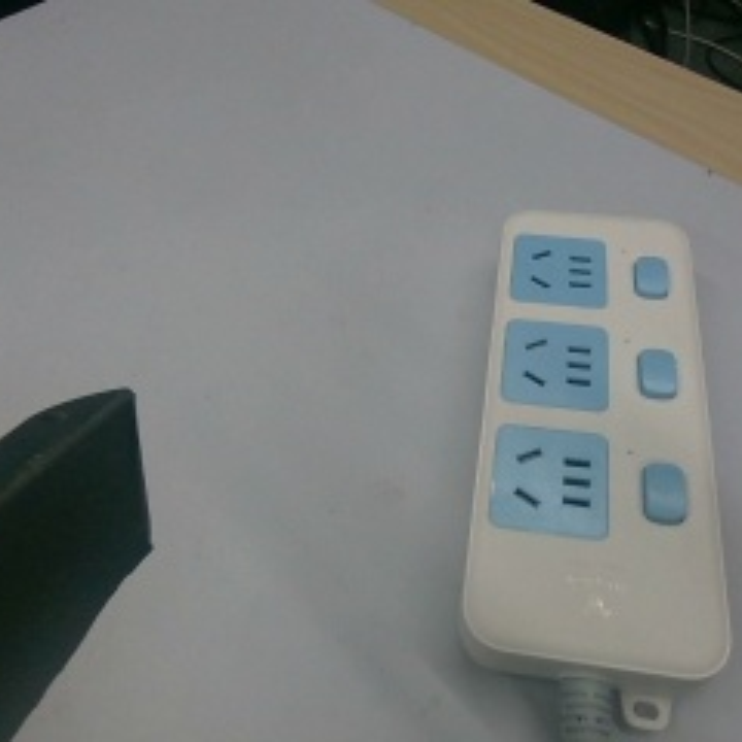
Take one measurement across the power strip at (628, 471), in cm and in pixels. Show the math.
Physical size ≈ 6.9 cm
Edge pixels: (477, 471), (712, 471)
Size in pixels = 712 − 477 = 235 px
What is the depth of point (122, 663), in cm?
20.3
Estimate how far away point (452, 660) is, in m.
0.199
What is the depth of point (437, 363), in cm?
26.1
